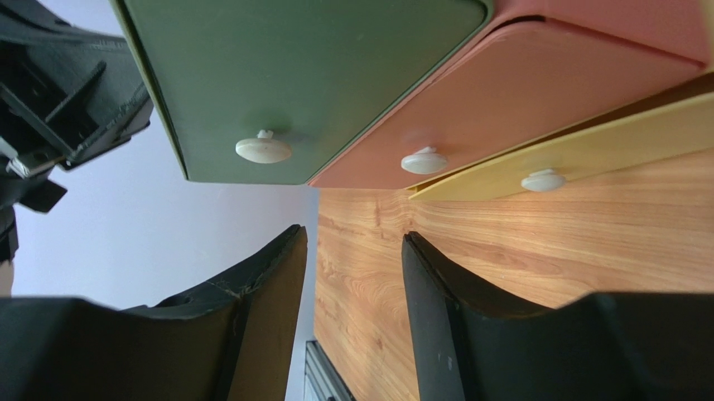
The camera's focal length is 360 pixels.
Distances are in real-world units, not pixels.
Query: Quick check: how far is pixel [135, 112] from pixel [144, 218]? No need to be exact.
Result: Roughly 60 cm.
Query: Who is nearer to the camera, pixel [334, 206] or the drawer knobs seen at [263, 148]?
Result: The drawer knobs seen at [263, 148].
Query: depth of pixel [292, 281]
No need to be exact.
Result: Roughly 13 cm.
Query: Estimate the camera's range to pixel [135, 112]. No need to be exact.
Result: Roughly 20 cm.
Query: What's the camera depth reading for pixel [70, 240]? No need to be exact.
Result: Roughly 68 cm.
Query: Compute the depth of pixel [144, 218] in camera coordinates. No need to be exact.
Result: Roughly 71 cm.
Query: Which is the more distant of pixel [688, 262] and pixel [277, 255]?
Result: Pixel [688, 262].
Query: how far pixel [334, 206] from the drawer knobs seen at [263, 148]
No need to be exact.
Result: Roughly 54 cm.
